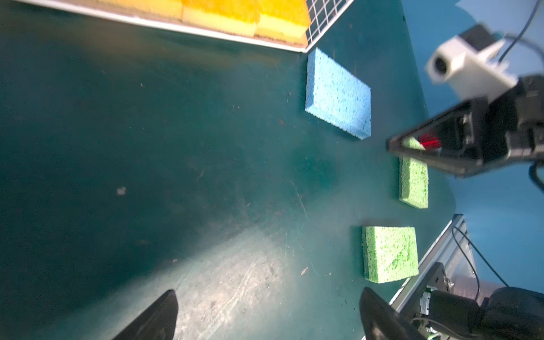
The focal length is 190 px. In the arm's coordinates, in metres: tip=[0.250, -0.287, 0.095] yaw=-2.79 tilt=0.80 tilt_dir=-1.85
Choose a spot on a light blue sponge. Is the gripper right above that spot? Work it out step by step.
Light blue sponge: pixel (337, 93)
Spot straight below the gripper: (214, 265)
Error right in the picture ≈ 0.154 m
Error up in the picture ≈ 0.194 m
Picture right, in the arm's axes = (cos(yaw), sin(yaw)) = (cos(-2.79), sin(-2.79)) = (-0.939, -0.344)
Picture up, in the arm's axes = (-sin(yaw), cos(yaw)) = (0.344, -0.939)
Move = error right × picture right + error up × picture up = 0.154 × (-0.939, -0.344) + 0.194 × (0.344, -0.939) = (-0.078, -0.235) m
Target = tip + move = (0.250, -0.287) + (-0.078, -0.235) = (0.172, -0.522) m
Distance to move = √((-0.078)² + (-0.235)²) = 0.248 m
Lined up (within 0.02 m)? 0.248 ≥ 0.02, so no
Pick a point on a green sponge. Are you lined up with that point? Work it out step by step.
Green sponge: pixel (390, 249)
Spot straight below the gripper: (214, 265)
Error right in the picture ≈ 0.249 m
Error up in the picture ≈ -0.004 m
Picture right, in the arm's axes = (cos(yaw), sin(yaw)) = (cos(-2.79), sin(-2.79)) = (-0.939, -0.344)
Picture up, in the arm's axes = (-sin(yaw), cos(yaw)) = (0.344, -0.939)
Move = error right × picture right + error up × picture up = 0.249 × (-0.939, -0.344) + (-0.004) × (0.344, -0.939) = (-0.235, -0.082) m
Target = tip + move = (0.250, -0.287) + (-0.235, -0.082) = (0.015, -0.369) m
Distance to move = √((-0.235)² + (-0.082)²) = 0.249 m
Lined up (within 0.02 m)? 0.249 ≥ 0.02, so no
